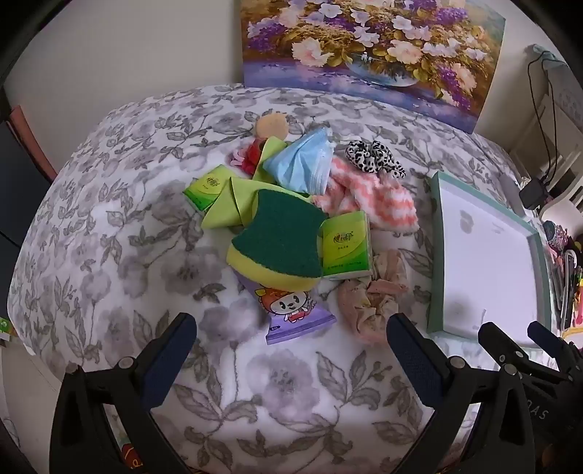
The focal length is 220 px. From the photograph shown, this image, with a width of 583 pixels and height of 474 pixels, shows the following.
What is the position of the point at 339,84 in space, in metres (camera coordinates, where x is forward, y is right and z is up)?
(0.385, 0.107, 0.363)

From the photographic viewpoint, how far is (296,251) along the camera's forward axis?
0.591ft

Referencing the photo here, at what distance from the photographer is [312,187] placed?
22.3cm

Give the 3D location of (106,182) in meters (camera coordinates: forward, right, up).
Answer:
(0.293, -0.337, 0.125)

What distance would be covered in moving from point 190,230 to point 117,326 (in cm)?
15.1

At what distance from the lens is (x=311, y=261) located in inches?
7.06

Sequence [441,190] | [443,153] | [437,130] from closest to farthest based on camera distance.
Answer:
[441,190]
[443,153]
[437,130]

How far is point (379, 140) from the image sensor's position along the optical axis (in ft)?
1.062

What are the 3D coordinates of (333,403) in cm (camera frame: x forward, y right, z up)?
(17.0, 4.0, -14.2)

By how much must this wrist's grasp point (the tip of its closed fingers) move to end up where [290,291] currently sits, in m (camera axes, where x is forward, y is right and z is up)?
(0.060, 0.000, -0.001)

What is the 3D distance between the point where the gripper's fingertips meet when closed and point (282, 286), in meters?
0.045

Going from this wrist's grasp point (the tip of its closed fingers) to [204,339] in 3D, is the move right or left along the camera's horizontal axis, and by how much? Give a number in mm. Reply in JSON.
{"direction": "left", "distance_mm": 84}

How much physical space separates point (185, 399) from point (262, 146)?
304 mm

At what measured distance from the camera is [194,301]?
211mm

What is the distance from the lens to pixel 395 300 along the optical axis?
0.194m

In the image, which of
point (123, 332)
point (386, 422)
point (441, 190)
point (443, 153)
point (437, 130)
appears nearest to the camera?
point (386, 422)

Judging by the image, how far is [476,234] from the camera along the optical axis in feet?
0.814

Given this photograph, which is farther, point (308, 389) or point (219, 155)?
point (219, 155)

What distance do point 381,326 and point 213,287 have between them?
168mm

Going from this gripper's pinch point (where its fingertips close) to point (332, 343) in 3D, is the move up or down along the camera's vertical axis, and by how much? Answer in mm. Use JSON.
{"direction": "down", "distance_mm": 53}

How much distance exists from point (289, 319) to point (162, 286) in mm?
146

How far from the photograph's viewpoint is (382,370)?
18.3 cm

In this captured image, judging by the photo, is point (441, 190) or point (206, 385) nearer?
point (206, 385)

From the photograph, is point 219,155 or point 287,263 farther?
point 219,155

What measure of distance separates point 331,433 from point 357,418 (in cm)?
3.0

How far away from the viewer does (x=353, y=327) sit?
19.3 cm

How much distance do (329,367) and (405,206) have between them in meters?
0.177
